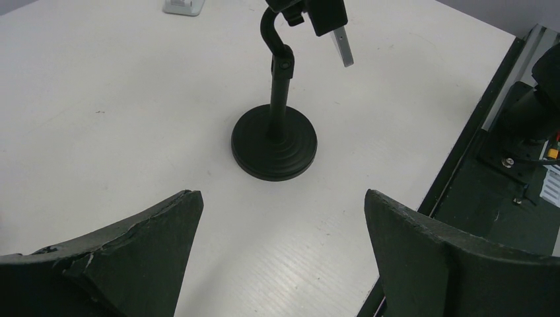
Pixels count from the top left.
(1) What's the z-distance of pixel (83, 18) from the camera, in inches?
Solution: 19.2 inches
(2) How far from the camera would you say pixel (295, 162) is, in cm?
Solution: 35.7 centimetres
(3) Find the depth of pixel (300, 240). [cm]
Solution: 32.2 centimetres
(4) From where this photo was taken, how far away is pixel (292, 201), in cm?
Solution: 34.5 centimetres
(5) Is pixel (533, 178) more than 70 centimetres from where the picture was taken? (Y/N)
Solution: N
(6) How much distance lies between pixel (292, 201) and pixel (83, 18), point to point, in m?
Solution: 0.483 metres
